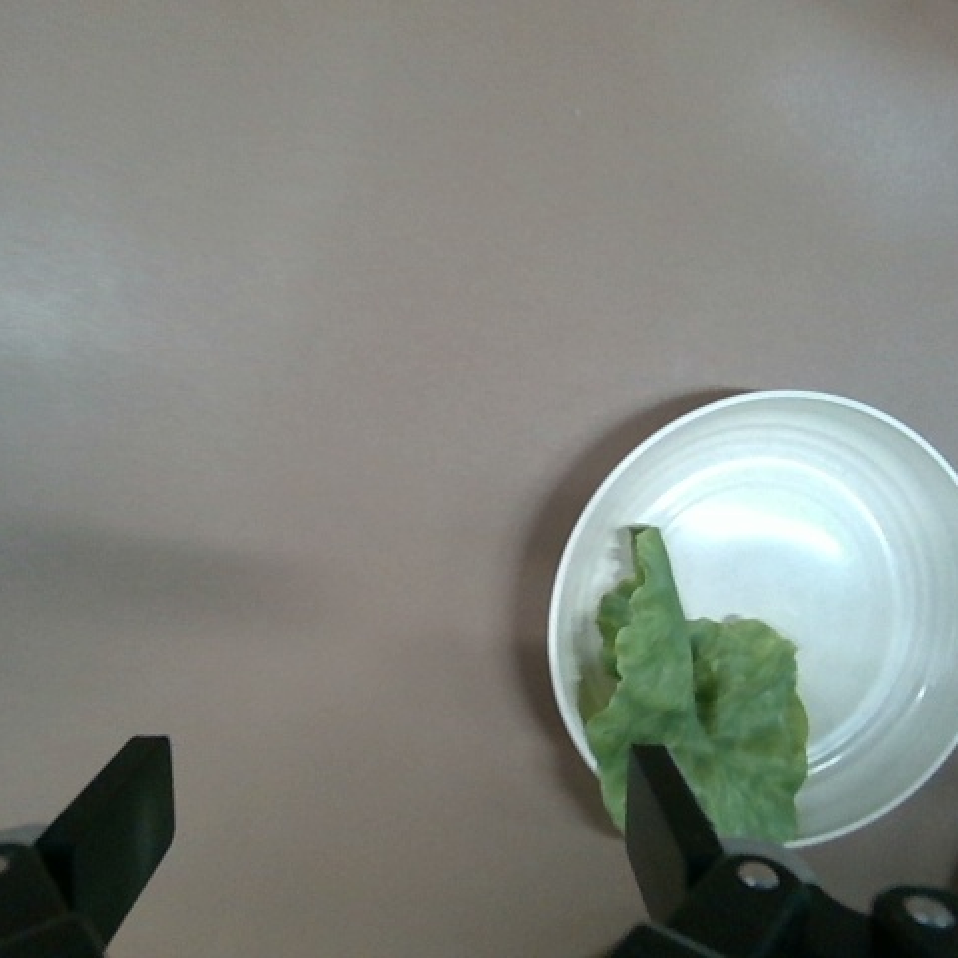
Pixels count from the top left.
In the camera's view, shifting the gripper which way, right or left, would widen the sideways gap to the crinkled green lettuce leaf?
(A) right (B) left
(B)
If an object at the centre and the crinkled green lettuce leaf were listed from left to right, would the crinkled green lettuce leaf be listed before or after the centre object?
(A) after (B) before
(A)
